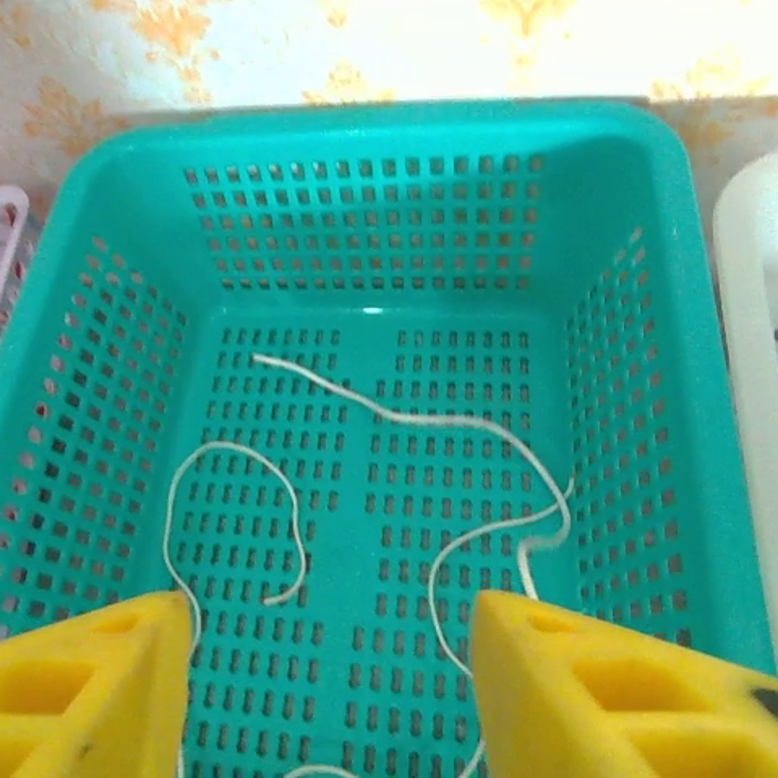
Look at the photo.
**Depth estimate for the teal basket at x=373, y=122, please.**
It's roughly 27.1 cm from the lens.

**how far to strafe and how far to raise or lower to aim at the teal basket at x=373, y=122**
1.8 cm right and 5.5 cm up in the gripper frame.

